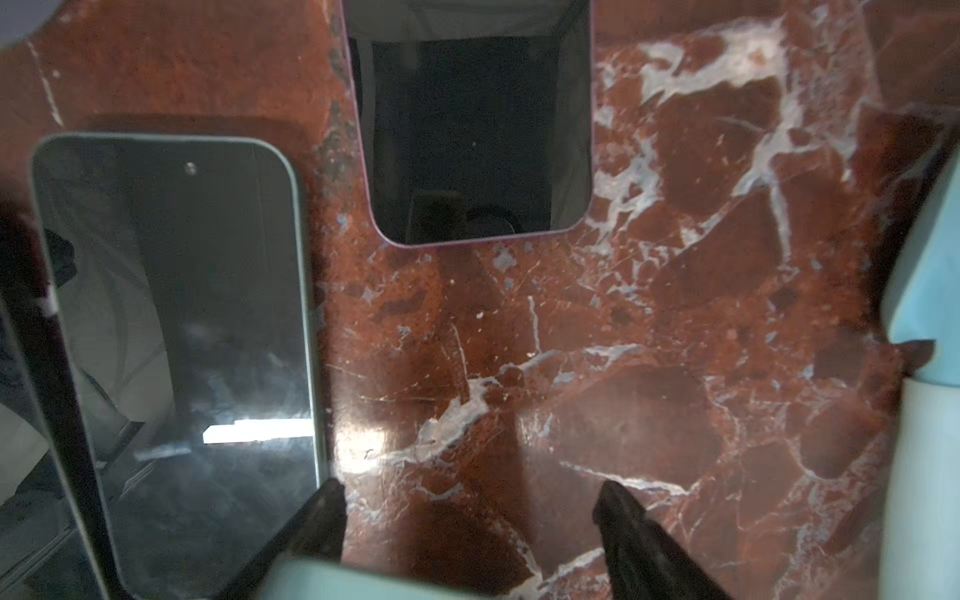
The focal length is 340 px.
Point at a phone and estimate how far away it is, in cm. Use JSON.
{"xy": [471, 73], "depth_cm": 9.9}
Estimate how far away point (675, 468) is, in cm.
13.9
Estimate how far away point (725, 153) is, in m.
0.117
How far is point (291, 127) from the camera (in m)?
0.104
